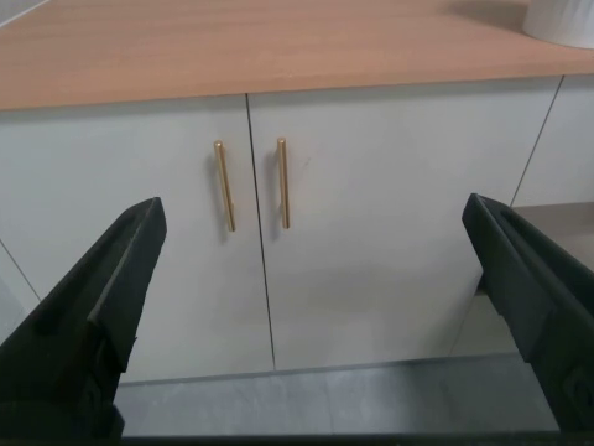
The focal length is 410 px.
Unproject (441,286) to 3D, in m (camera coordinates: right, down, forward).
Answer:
(0.279, 0.123, 0.787)

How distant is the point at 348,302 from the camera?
78.7cm

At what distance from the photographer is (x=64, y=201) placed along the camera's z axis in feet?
1.84

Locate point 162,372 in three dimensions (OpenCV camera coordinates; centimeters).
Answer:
(-29.0, 32.3, 86.6)

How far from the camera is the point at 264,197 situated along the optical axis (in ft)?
1.96

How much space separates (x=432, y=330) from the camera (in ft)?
2.90

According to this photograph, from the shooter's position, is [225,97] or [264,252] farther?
[264,252]

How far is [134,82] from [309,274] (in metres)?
0.42

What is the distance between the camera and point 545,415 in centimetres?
94.6

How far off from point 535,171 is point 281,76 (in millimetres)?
421

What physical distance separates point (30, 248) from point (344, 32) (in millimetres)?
580

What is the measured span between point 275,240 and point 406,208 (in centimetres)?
21.4

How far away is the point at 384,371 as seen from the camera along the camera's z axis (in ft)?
3.37

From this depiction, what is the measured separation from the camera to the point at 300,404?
0.96 meters

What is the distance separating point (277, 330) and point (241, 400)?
0.903 ft

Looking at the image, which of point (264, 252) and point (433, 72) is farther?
point (264, 252)

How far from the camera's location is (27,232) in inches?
23.25

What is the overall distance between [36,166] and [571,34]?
2.336 ft

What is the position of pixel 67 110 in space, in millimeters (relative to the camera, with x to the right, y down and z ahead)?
(-275, -134, 480)

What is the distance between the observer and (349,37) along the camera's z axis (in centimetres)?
59.3
